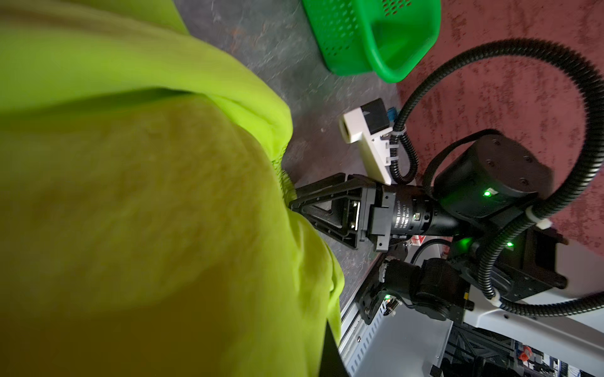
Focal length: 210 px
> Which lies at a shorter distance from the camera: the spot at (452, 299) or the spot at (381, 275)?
the spot at (452, 299)
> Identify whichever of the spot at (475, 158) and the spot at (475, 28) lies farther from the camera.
the spot at (475, 28)
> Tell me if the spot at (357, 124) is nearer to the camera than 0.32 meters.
yep
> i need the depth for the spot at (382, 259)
~0.440 meters
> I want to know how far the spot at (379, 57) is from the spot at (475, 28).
~0.332 meters
